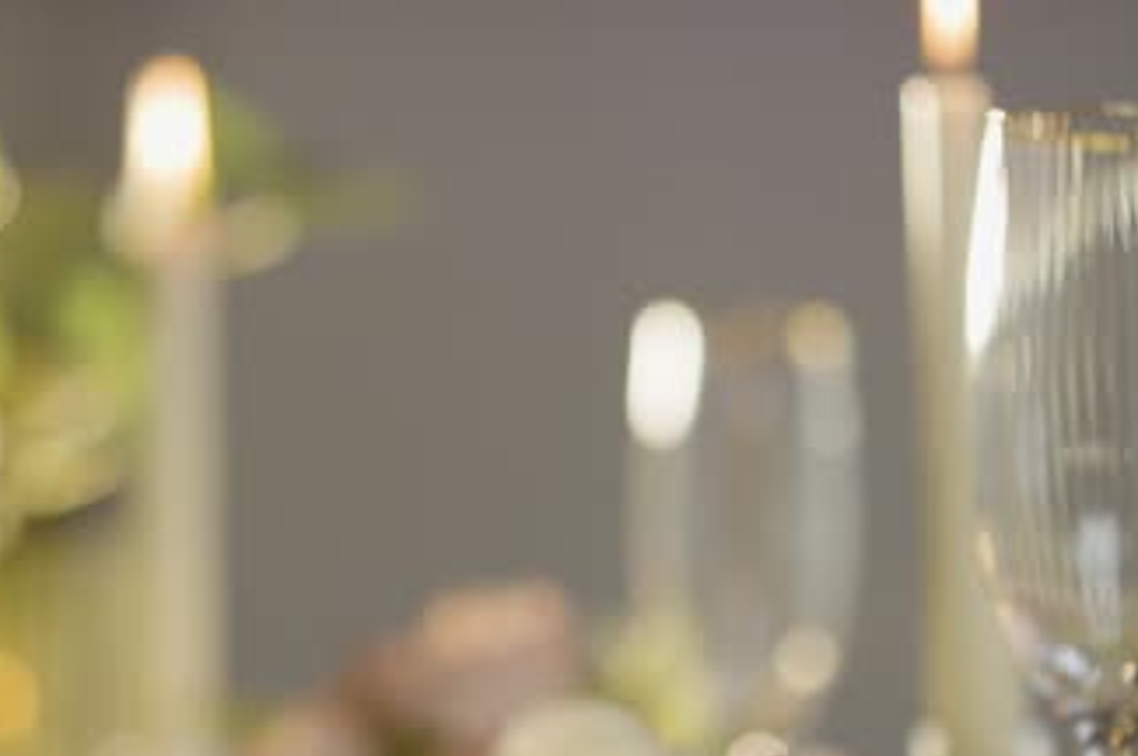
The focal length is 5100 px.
the depth at the pink flower located at (474, 663)? A rough figure will do.
=> 5 feet
Work out which of the wine glass located at (747, 530) and the wine glass rim located at (1111, 124) is closer to the camera.
=> The wine glass rim
distance from camera to the point at (180, 467)? A rough figure will do.
=> 6 feet
is the point at (1094, 138) closer than 7 feet to the camera
=> Yes
Is the point at (127, 253) less than 15 feet out from the lens?
=> Yes
Can you tell how far the point at (712, 372) is from the camera? A rough figure will do.
=> 6 feet
